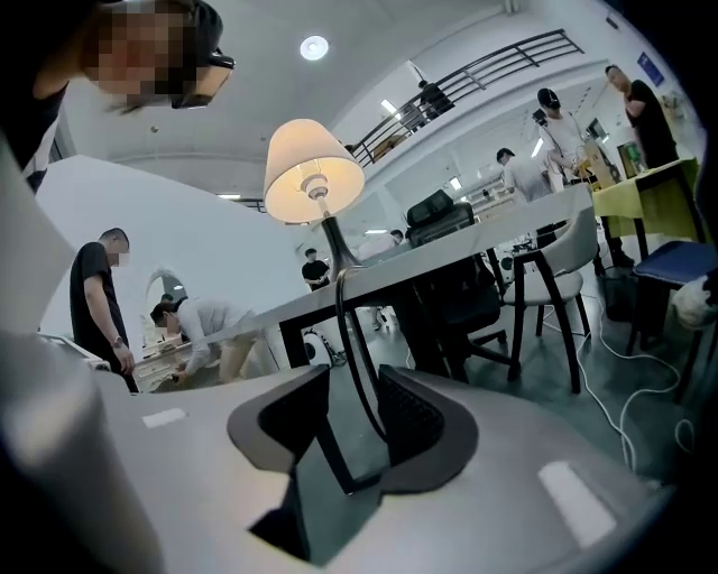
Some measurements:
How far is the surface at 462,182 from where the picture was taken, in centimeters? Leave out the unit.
320.1

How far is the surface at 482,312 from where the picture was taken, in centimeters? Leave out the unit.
60.8

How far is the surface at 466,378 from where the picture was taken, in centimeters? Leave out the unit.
58.9

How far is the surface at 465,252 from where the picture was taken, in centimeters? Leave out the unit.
8.3

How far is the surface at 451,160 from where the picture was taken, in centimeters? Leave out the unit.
270.8

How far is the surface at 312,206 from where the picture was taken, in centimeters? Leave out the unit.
38.3

